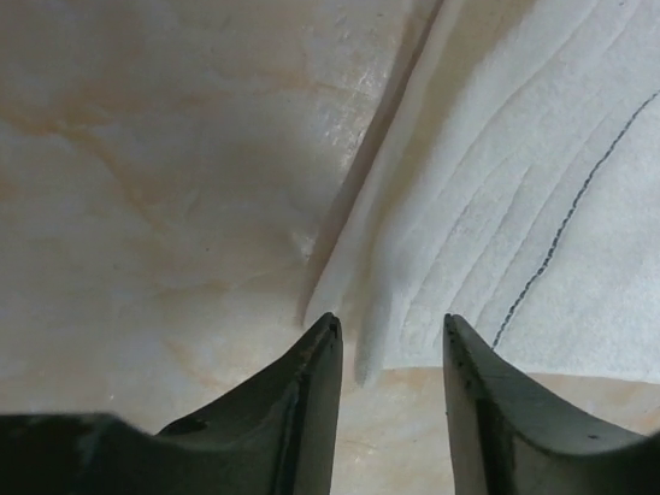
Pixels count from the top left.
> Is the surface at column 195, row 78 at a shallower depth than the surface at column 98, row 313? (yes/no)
yes
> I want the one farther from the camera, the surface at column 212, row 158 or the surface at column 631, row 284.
the surface at column 631, row 284
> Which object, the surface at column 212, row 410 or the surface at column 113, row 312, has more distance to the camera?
the surface at column 113, row 312
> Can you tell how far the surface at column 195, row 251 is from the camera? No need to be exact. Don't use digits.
six inches
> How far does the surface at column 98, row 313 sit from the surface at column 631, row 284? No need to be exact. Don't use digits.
eight inches
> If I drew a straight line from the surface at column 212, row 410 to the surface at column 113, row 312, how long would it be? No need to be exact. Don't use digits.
three inches
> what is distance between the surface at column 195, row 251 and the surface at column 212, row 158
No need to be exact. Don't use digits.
one inch
